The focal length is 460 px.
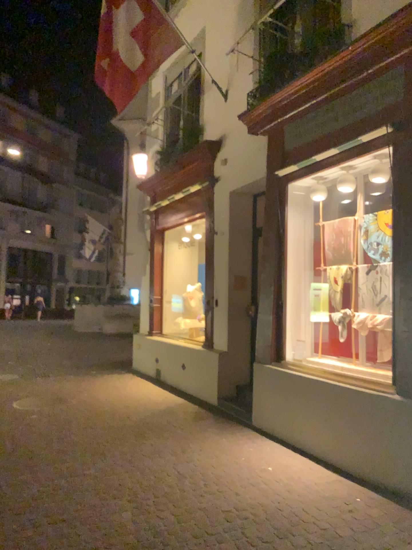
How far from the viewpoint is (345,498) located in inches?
131

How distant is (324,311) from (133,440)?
235 cm

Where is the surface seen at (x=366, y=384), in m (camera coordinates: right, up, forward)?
(1.34, -0.96, 3.82)

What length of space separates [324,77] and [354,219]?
4.48 feet

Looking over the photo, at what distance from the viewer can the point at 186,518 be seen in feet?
10.1

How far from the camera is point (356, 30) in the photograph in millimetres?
4332

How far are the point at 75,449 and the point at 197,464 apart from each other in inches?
48.5

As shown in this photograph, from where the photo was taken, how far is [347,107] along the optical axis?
4.27 meters

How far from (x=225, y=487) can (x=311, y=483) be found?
26.5 inches

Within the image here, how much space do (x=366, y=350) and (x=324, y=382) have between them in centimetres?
53

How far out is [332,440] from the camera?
3.99 m

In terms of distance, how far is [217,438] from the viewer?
4.59 metres

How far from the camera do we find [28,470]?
3914 mm

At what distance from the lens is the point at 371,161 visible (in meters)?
4.15

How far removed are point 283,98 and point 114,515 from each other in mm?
4222

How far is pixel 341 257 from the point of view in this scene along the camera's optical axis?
4.62 m

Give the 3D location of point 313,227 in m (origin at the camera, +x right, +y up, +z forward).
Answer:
(1.17, 0.44, 4.97)

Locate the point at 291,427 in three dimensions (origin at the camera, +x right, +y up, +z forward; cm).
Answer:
(85, -154, 450)
